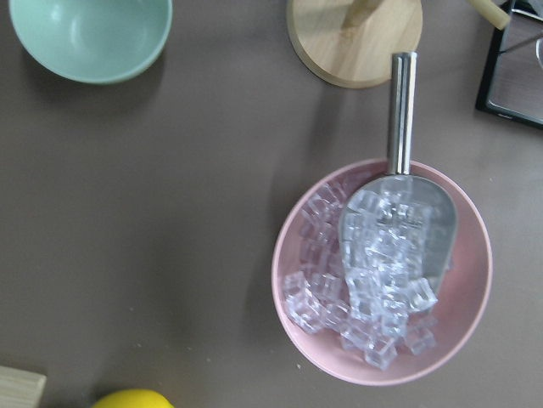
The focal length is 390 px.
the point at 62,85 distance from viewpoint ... 390 mm
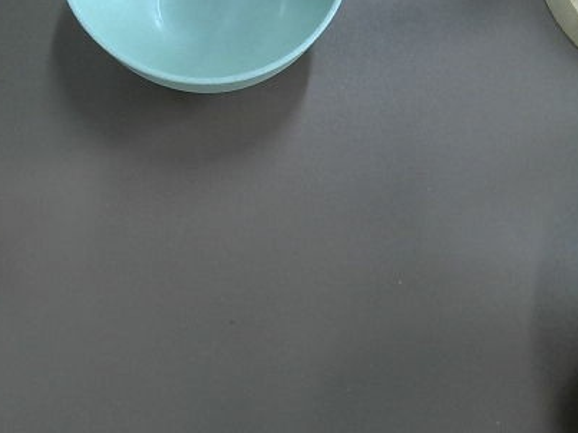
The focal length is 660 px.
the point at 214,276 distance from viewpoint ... 333 mm
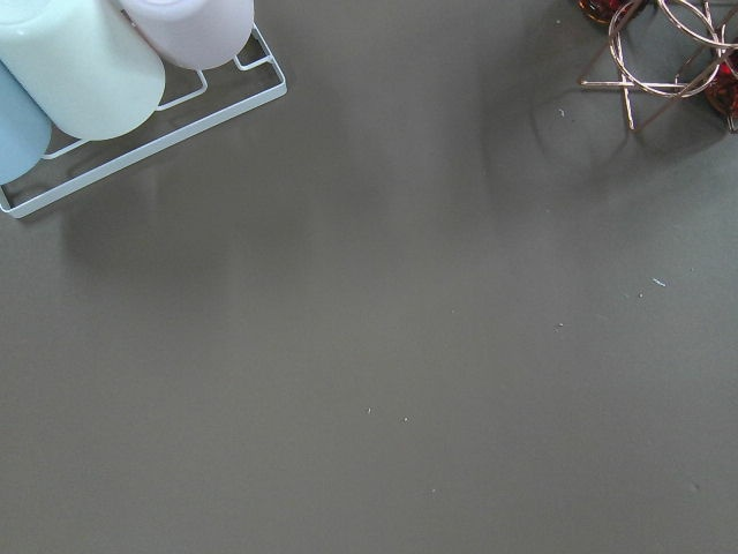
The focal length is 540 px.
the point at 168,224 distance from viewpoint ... 402 mm
